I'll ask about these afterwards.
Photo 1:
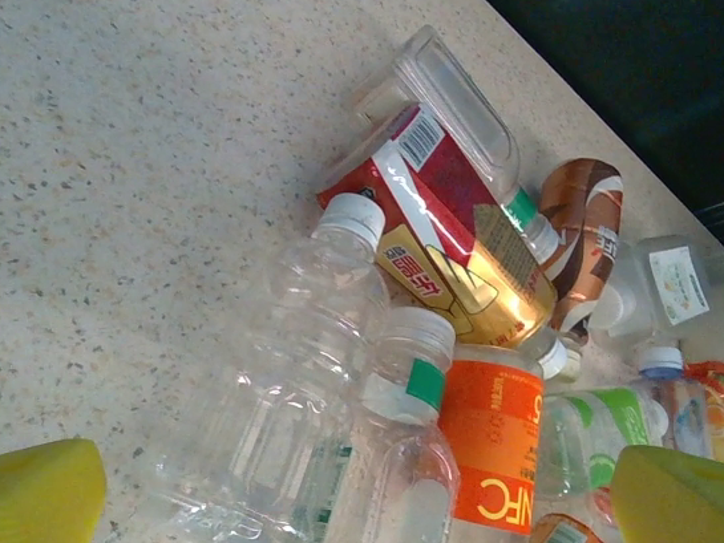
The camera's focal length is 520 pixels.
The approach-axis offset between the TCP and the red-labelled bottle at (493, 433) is 12.4 cm.
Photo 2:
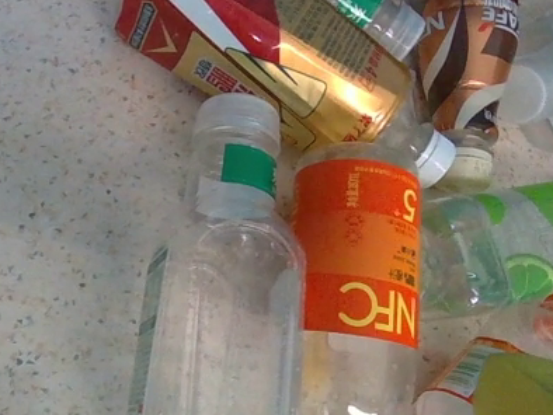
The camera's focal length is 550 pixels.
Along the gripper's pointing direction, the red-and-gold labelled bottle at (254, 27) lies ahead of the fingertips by 18.0 cm.
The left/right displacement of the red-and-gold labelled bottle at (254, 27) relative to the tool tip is 2.1 cm to the right.
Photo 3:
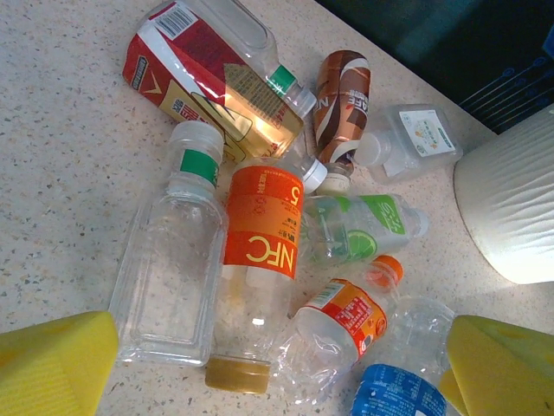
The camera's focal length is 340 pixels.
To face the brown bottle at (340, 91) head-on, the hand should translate 5.9 cm to the right and 2.2 cm up.
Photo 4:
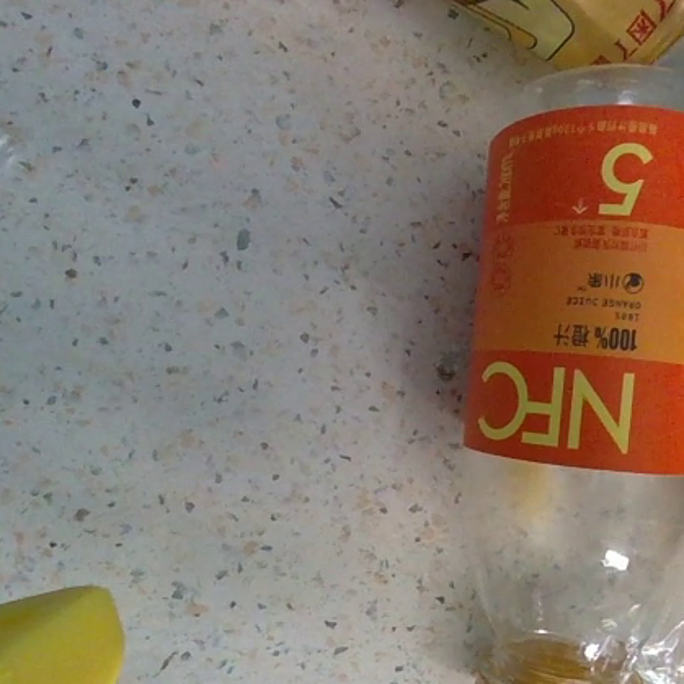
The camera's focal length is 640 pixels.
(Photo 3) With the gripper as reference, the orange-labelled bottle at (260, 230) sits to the left.
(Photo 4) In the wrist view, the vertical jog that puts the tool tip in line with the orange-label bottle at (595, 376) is 1.7 cm up.
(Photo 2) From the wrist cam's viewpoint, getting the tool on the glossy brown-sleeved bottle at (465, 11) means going up.
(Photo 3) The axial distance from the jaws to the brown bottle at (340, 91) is 29.5 cm.
